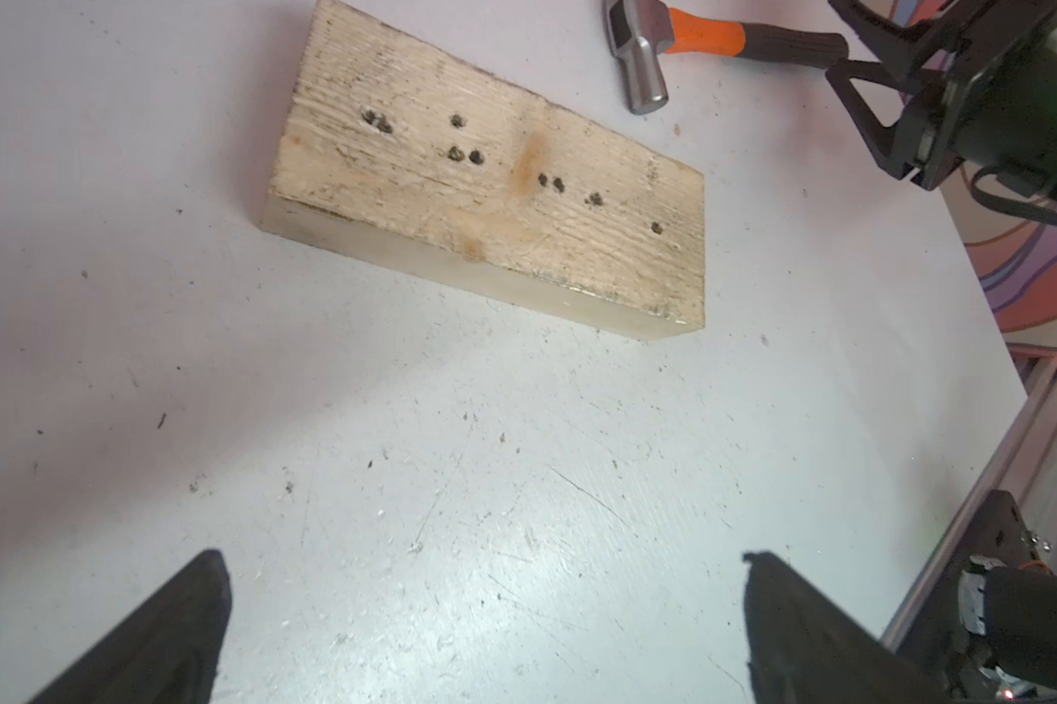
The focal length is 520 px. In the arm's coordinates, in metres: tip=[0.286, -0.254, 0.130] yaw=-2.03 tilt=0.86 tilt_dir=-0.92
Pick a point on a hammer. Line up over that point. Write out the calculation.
Hammer: pixel (648, 28)
Going straight down, the gripper lands at: (336, 512)
Gap right in the picture: about 0.159 m
Gap up in the picture: about 0.246 m
Picture right, in the arm's axes = (cos(yaw), sin(yaw)) = (cos(-2.03), sin(-2.03)) = (-0.443, -0.896)
Picture up, in the arm's axes = (-sin(yaw), cos(yaw)) = (0.896, -0.443)
Move = gap right * picture right + gap up * picture up = 0.159 * (-0.443, -0.896) + 0.246 * (0.896, -0.443) = (0.150, -0.251) m
New position = tip + move = (0.286, -0.254) + (0.150, -0.251) = (0.436, -0.505) m
Length of the move = sqrt(0.150^2 + (-0.251)^2) = 0.292 m
Already lined up (within 0.02 m)? 0.292 >= 0.02, so no
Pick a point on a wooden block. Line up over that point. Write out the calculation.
Wooden block: pixel (438, 175)
Going straight down, the gripper lands at: (336, 512)
Gap right in the picture: about 0.021 m
Gap up in the picture: about 0.116 m
Picture right, in the arm's axes = (cos(yaw), sin(yaw)) = (cos(-2.03), sin(-2.03)) = (-0.443, -0.896)
Picture up, in the arm's axes = (-sin(yaw), cos(yaw)) = (0.896, -0.443)
Move = gap right * picture right + gap up * picture up = 0.021 * (-0.443, -0.896) + 0.116 * (0.896, -0.443) = (0.095, -0.070) m
New position = tip + move = (0.286, -0.254) + (0.095, -0.070) = (0.381, -0.324) m
Length of the move = sqrt(0.095^2 + (-0.070)^2) = 0.118 m
Already lined up (within 0.02 m)? 0.118 >= 0.02, so no
